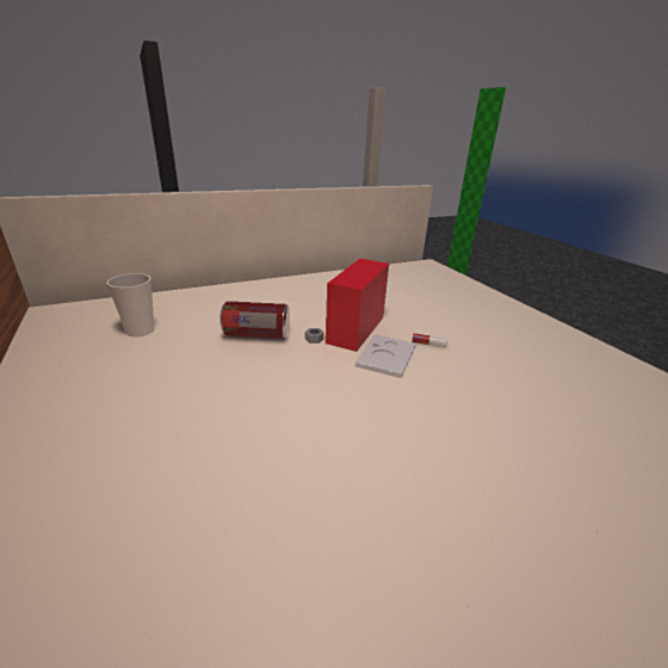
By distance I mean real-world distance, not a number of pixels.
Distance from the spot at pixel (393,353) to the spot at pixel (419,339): 7.6 cm
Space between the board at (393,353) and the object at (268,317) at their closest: 14.5 cm
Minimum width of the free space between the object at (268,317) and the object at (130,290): 13.3 cm
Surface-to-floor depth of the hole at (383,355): 0.3 cm
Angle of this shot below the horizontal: 29°
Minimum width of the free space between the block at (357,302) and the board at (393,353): 1.1 cm
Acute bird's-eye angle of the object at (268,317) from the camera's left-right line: 2°
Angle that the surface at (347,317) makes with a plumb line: 0°
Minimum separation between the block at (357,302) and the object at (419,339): 8.1 cm
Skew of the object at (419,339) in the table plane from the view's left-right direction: 15°
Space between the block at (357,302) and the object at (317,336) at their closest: 0.9 cm
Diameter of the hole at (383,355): 4.1 cm
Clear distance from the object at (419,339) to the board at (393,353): 1.0 cm
